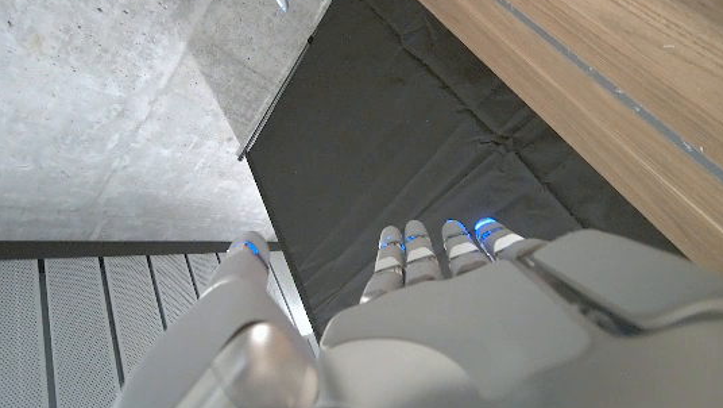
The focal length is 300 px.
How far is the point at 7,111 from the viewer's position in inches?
30.32

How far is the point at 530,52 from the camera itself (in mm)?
437

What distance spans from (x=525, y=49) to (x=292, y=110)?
2.898 ft

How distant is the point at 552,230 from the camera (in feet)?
2.137

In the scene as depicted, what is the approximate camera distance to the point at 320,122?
1.060 metres

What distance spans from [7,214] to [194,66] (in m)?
0.826

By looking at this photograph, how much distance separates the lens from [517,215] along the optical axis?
0.687 meters

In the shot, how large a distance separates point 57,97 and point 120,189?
431 millimetres

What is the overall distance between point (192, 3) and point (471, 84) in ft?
2.677

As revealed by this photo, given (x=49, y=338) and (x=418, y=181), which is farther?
(x=49, y=338)

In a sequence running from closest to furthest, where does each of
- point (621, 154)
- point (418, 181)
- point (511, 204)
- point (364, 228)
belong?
point (621, 154) < point (511, 204) < point (418, 181) < point (364, 228)

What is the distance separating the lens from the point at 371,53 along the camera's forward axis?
3.081ft

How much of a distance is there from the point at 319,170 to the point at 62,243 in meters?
1.147

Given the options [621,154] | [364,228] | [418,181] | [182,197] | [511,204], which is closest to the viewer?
[621,154]

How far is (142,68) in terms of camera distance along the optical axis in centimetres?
89.2

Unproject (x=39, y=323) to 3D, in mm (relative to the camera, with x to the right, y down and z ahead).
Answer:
(-1149, 392, 986)

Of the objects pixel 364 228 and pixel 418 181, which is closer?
pixel 418 181

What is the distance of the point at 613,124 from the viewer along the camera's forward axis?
39.3cm

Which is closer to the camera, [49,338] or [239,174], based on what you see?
[49,338]

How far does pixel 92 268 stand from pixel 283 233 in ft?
2.897

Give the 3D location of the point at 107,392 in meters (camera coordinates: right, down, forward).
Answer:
(-0.937, 0.636, 1.033)

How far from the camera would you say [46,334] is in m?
0.986

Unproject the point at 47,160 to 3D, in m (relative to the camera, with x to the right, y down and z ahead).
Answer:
(-1.045, -0.134, 0.924)
